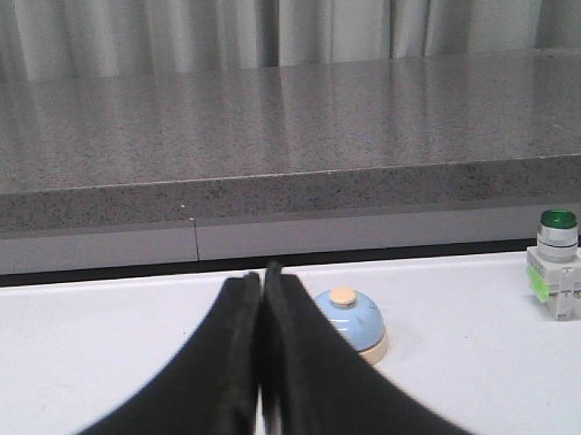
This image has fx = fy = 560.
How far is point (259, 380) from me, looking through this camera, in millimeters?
Around 105 millimeters.
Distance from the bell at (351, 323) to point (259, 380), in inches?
Around 12.3 inches.
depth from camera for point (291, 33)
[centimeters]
Around 107.7 centimeters.
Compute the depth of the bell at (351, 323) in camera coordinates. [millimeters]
Around 411 millimeters.
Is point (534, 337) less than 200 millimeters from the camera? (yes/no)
No.
